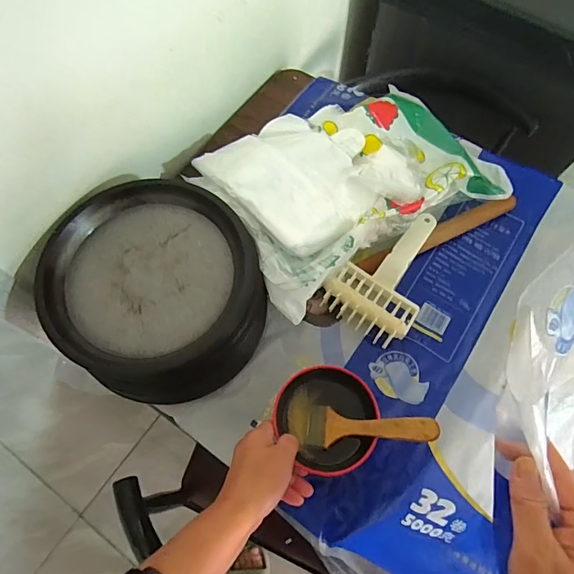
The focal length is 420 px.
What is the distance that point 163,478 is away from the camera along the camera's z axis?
129.2 cm

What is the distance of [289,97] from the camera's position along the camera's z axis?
0.729 meters

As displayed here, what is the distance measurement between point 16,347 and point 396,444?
4.143 ft

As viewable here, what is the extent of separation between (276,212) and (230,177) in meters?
0.099

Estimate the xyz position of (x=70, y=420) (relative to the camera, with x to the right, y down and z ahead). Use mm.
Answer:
(-646, 399, 1263)

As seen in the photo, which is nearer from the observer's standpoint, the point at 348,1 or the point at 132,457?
the point at 348,1

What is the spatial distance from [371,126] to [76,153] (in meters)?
0.406

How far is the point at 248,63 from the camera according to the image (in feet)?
2.268

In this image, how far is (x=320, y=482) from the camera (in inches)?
19.97

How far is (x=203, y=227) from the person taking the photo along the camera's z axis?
0.534 m

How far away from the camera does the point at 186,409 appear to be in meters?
0.532

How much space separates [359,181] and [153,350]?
332mm

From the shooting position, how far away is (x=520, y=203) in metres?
0.648

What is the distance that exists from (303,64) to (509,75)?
0.387 metres

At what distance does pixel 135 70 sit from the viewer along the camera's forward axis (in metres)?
0.502

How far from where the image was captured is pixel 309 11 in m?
0.770

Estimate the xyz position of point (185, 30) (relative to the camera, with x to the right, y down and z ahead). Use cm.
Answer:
(-12.6, -31.9, 52.8)

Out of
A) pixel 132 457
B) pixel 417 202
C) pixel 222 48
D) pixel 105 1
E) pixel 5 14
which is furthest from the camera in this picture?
pixel 132 457

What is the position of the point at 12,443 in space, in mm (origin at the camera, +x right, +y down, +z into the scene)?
(-798, 455, 1232)

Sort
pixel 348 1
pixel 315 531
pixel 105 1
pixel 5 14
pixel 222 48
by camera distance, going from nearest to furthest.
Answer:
pixel 5 14, pixel 105 1, pixel 315 531, pixel 222 48, pixel 348 1

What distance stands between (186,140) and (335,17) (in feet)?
1.504

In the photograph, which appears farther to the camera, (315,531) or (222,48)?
(222,48)

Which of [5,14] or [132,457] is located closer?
[5,14]
